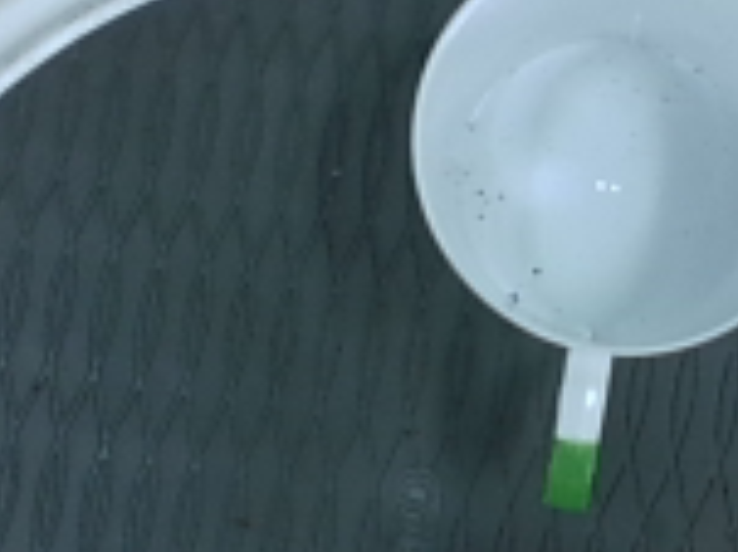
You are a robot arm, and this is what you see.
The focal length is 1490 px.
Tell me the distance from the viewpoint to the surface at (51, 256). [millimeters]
340 mm from the camera.
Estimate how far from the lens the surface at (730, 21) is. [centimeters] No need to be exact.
Close to 27 cm.
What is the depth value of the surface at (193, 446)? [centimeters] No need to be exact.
About 33 cm.
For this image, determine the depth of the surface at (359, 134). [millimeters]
Looks like 337 mm.
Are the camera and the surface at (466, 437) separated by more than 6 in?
yes
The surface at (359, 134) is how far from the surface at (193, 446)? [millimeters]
79 mm
